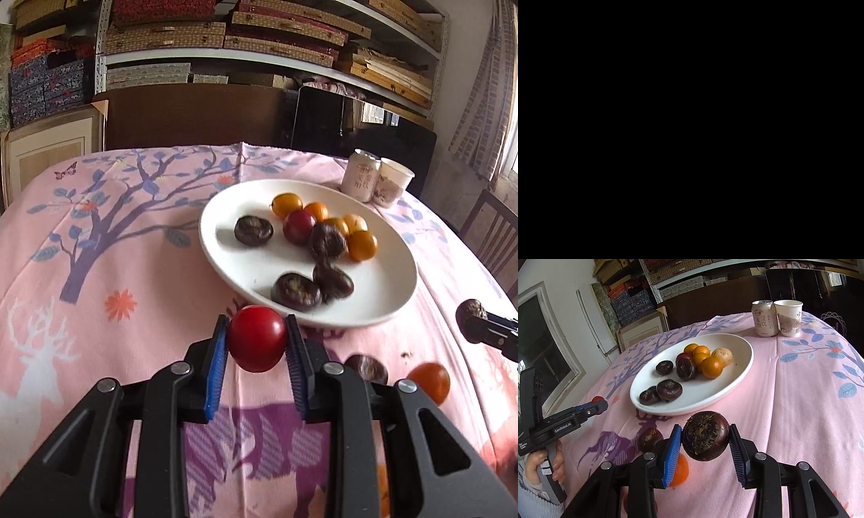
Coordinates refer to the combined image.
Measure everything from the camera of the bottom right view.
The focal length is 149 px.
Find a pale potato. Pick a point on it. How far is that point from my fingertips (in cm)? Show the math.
Where the fingertips would meet: pixel (707, 431), depth: about 12.9 cm
Pale potato: pixel (723, 356), depth: about 26.6 cm
Forward = object depth - fingertip depth = 26.6 - 12.9 = 13.7 cm
Right of the fingertips: about 3.2 cm
Down from the fingertips: about -10.0 cm
Distance = sqrt(forward^2 + right^2 + down^2) = sqrt(13.7^2 + 3.2^2 + (-10.0)^2) = 17.3 cm
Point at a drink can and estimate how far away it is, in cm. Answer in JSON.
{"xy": [763, 318], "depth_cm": 30.9}
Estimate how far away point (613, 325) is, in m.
1.302
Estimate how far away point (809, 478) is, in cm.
5.1
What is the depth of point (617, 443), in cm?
22.7
